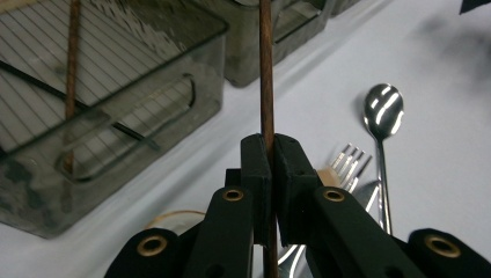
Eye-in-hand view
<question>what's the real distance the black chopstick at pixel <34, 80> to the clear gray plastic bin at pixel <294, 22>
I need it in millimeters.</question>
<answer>233 millimeters</answer>
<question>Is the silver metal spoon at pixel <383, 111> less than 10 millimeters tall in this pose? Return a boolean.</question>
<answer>false</answer>
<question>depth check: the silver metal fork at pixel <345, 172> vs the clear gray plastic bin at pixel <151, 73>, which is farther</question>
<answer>the silver metal fork</answer>
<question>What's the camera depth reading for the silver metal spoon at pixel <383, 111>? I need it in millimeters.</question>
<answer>214 millimeters</answer>
